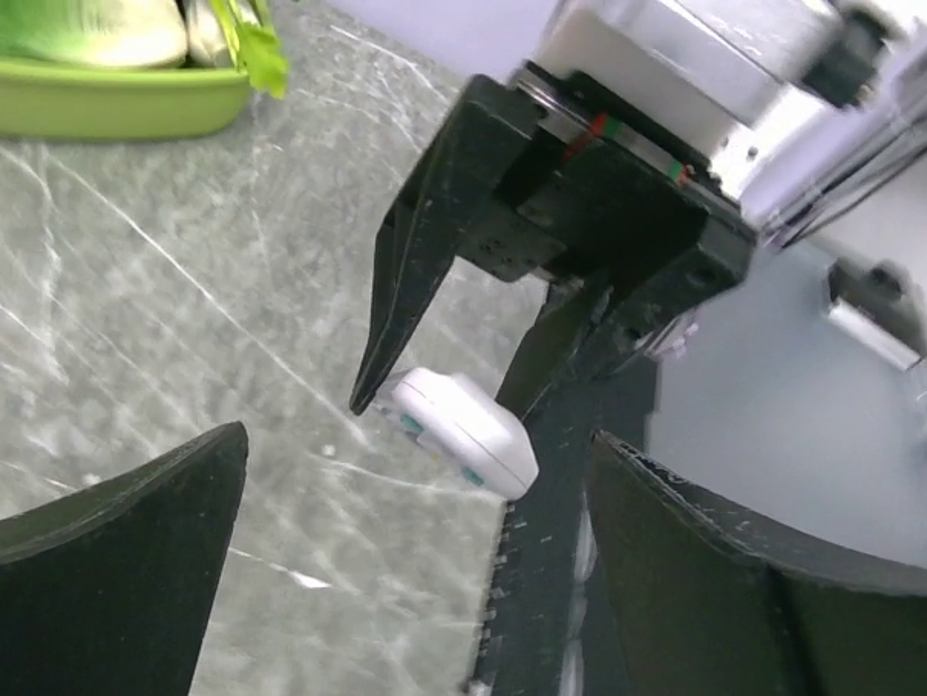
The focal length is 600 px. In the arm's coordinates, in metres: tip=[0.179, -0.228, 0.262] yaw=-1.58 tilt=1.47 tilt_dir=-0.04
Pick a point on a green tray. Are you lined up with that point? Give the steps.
Green tray: pixel (106, 105)
Spot straight below the gripper: (287, 626)
Error right in the picture ≈ -0.184 m
Error up in the picture ≈ 0.320 m
Picture right, in the arm's axes = (cos(yaw), sin(yaw)) = (cos(-1.58), sin(-1.58)) = (-0.009, -1.000)
Picture up, in the arm's axes = (-sin(yaw), cos(yaw)) = (1.000, -0.009)
Move = error right × picture right + error up × picture up = -0.184 × (-0.009, -1.000) + 0.320 × (1.000, -0.009) = (0.322, 0.181) m
Target = tip + move = (0.179, -0.228) + (0.322, 0.181) = (0.501, -0.047) m
Length of the move = √(0.322² + 0.181²) = 0.369 m
Lined up (within 0.02 m)? 0.369 ≥ 0.02, so no
